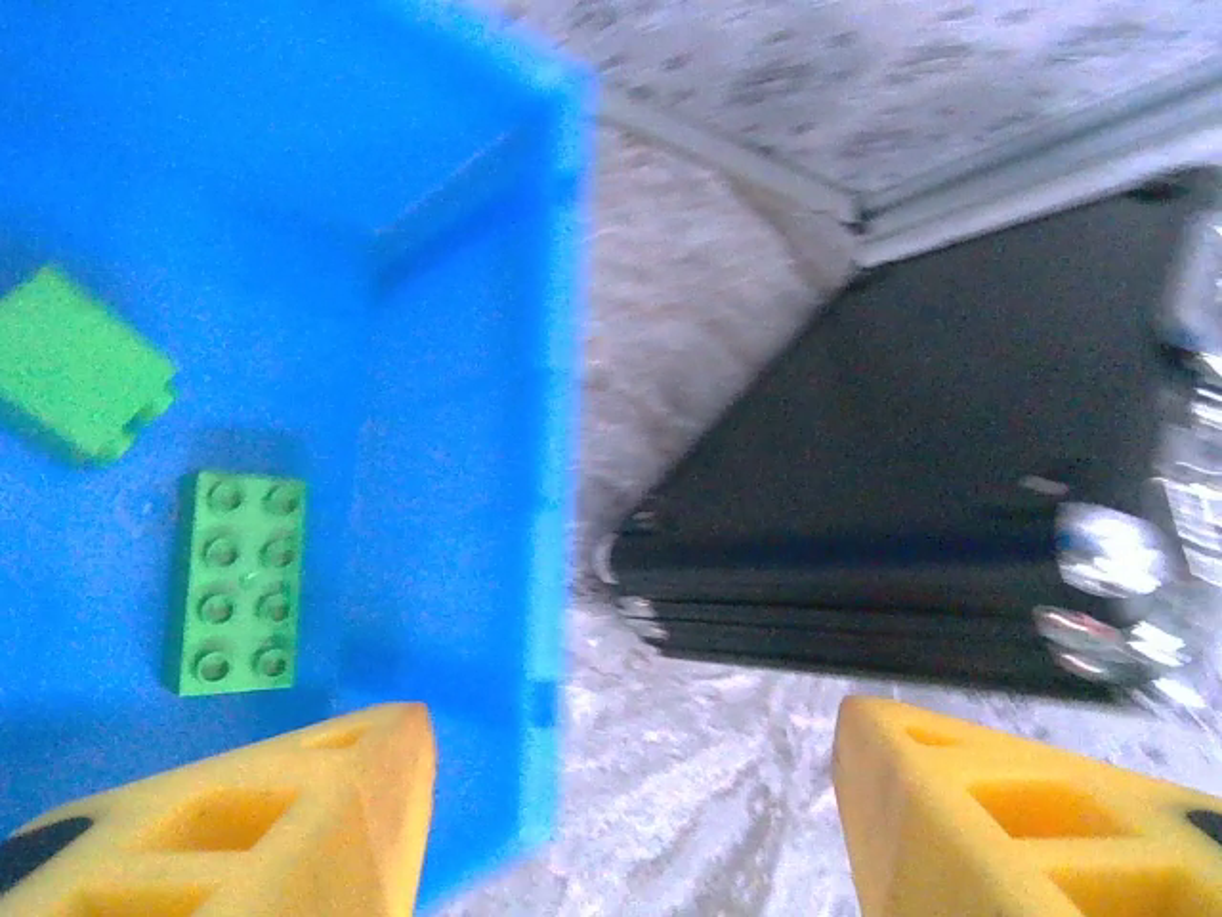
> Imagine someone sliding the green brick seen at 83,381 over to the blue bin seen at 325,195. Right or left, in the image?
right
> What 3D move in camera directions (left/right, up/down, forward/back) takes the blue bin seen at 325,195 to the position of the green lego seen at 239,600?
left 12 millimeters, down 131 millimeters, back 34 millimeters
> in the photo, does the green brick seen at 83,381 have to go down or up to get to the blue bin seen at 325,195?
up
